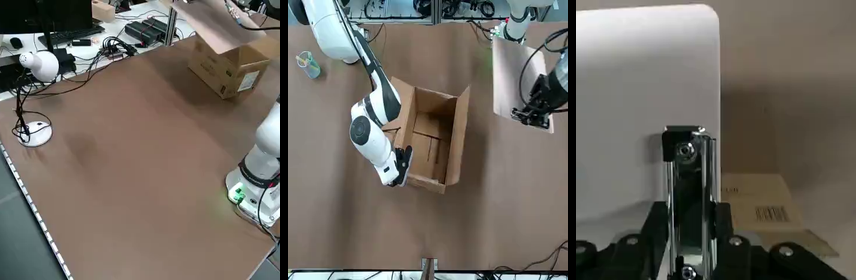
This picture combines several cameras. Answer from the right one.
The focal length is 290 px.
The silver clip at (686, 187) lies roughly 2cm from the fingertips.
